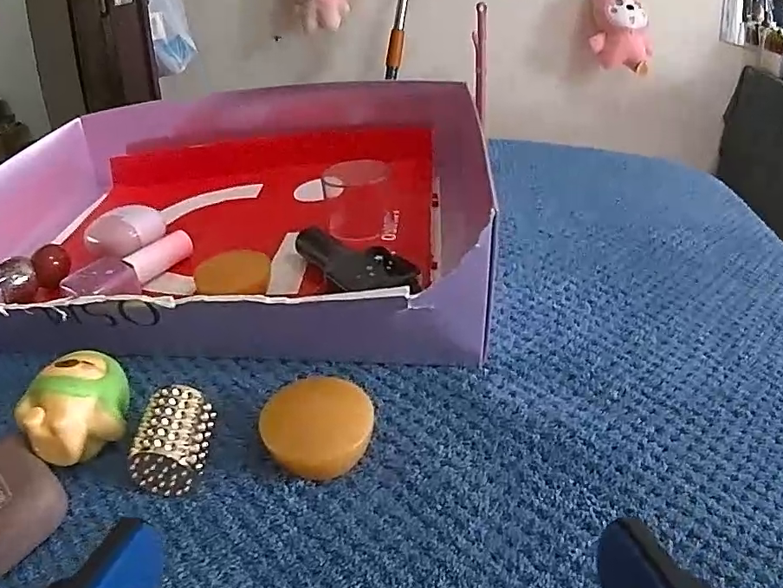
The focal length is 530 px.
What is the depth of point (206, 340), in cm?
20.7
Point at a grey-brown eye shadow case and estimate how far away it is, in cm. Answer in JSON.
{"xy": [22, 506], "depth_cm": 14.2}
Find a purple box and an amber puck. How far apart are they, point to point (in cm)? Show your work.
Purple box: at (204, 332), depth ~ 20.3 cm
Amber puck: at (317, 427), depth ~ 16.7 cm
Difference in the image plane ~ 6.0 cm
Depth difference = 20.3 - 16.7 = 3.6 cm
Total distance = sqrt(difference in the image plane**2 + depth difference**2) = sqrt(6.0**2 + 3.6**2) = 7.0 cm
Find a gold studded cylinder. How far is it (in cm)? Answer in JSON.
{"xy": [171, 441], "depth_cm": 15.7}
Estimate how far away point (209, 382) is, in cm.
20.8
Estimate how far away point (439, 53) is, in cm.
118.7
